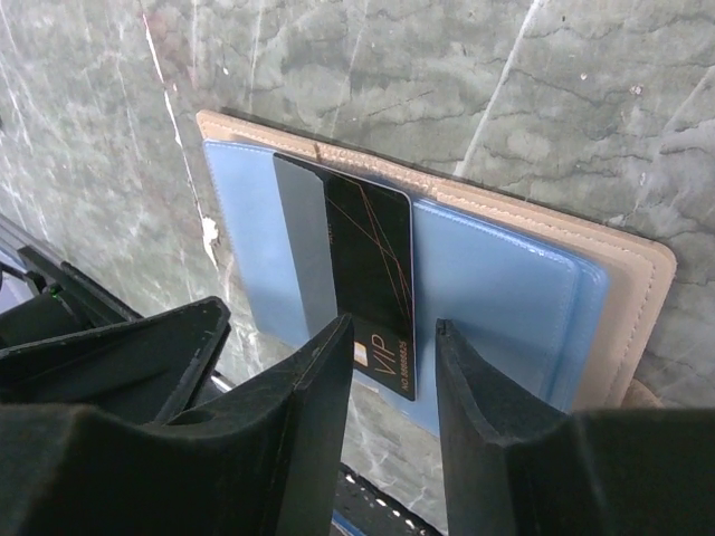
1. To get the tan card holder near (637, 261) over to the black card near (368, 207), would it have to go right or left in the image?
left
2. Is 4 cm forward too far, in the sense that the gripper's fingertips would go past the black card near (368, 207)?
Yes
